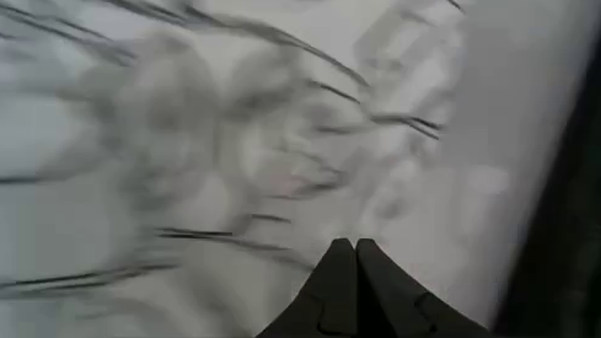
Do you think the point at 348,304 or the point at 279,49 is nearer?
the point at 348,304

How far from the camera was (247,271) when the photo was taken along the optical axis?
12.2 centimetres

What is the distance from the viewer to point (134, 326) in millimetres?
111

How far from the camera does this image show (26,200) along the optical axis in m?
0.098

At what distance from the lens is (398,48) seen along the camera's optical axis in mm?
134

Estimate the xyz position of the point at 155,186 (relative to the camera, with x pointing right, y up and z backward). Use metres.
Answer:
(-0.040, -0.005, -0.110)

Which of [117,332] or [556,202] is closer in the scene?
[117,332]

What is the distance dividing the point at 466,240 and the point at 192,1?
0.419 ft

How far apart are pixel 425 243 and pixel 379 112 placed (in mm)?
54

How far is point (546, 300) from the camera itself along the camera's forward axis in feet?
0.525

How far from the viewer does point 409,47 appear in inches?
5.32

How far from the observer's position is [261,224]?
12.2 centimetres

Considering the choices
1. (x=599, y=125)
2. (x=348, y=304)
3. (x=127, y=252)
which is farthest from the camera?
(x=599, y=125)

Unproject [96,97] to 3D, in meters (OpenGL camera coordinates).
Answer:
(-0.051, 0.018, -0.102)

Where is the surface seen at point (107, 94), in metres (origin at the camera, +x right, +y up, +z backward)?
(-0.049, 0.019, -0.103)

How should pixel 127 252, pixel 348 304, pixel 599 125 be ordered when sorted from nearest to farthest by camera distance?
pixel 348 304 < pixel 127 252 < pixel 599 125

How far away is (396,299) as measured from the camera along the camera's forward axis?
0.069 m

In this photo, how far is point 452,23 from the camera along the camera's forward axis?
14.0 cm

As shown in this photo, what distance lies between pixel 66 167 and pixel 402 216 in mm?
105

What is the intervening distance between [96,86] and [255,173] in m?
0.047

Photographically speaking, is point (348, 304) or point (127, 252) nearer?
point (348, 304)

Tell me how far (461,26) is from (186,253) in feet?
0.394

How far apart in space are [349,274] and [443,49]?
96 millimetres
